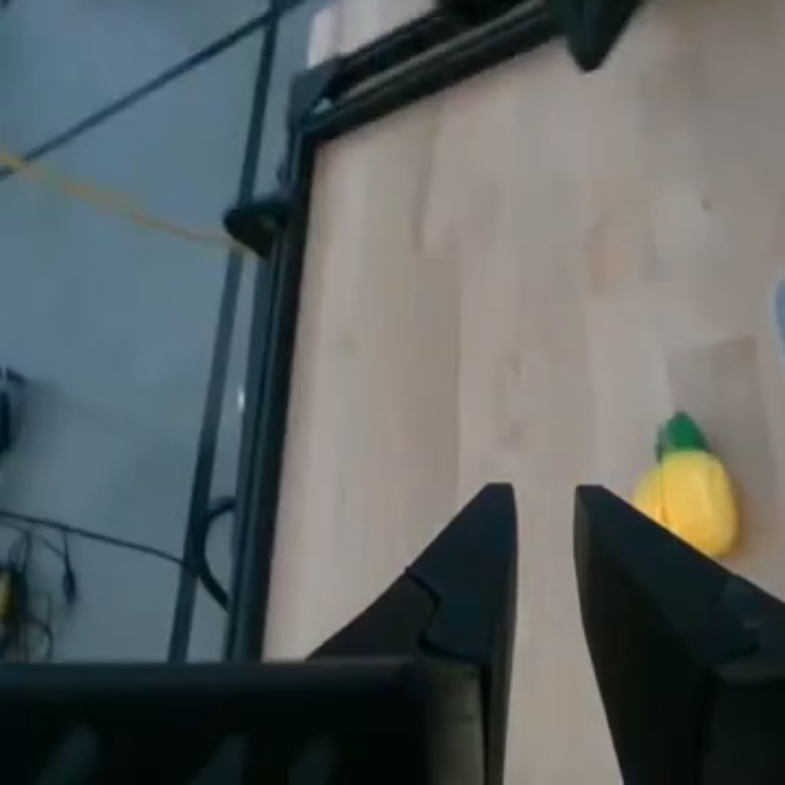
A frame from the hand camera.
Distance, please: fingertips to the yellow fruit at (685, 498). Answer in cm. Round it. Answer in a sentence. The yellow fruit at (685, 498) is located 24 cm from the end effector's fingertips.
